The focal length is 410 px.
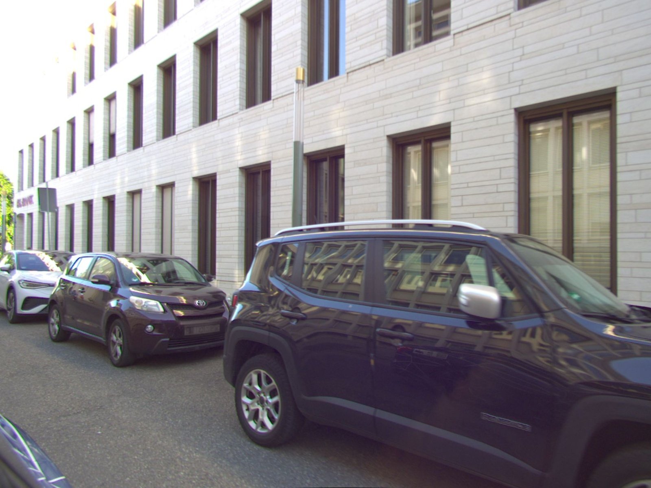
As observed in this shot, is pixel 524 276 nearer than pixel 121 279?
Yes

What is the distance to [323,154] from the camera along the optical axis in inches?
365

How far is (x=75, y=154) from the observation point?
828 inches

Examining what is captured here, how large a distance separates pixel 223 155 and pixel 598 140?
354 inches

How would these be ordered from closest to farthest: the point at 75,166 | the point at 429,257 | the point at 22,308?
the point at 429,257 → the point at 22,308 → the point at 75,166

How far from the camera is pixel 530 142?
6.35 meters

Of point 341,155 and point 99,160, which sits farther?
point 99,160

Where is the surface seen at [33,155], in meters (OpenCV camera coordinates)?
(-17.93, -5.31, 25.91)

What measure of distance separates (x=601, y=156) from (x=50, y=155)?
83.8ft

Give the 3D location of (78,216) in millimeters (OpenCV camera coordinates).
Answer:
(-11452, -1255, 19486)

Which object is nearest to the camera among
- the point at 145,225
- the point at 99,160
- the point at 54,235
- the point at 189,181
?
the point at 189,181

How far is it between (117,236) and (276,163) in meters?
9.57

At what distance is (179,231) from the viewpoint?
13.1 metres

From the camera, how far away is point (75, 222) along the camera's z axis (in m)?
19.7

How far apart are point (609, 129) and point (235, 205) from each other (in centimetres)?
851

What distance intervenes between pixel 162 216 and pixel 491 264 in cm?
1385

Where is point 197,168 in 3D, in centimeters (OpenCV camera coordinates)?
(-386, -221, 1246)

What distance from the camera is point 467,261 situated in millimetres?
2329

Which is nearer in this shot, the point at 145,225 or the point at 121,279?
the point at 121,279

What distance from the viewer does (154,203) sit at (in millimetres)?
14319

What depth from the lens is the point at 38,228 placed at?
24082 mm

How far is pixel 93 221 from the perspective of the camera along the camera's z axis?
1820 cm

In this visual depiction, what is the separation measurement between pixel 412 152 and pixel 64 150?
2002 cm
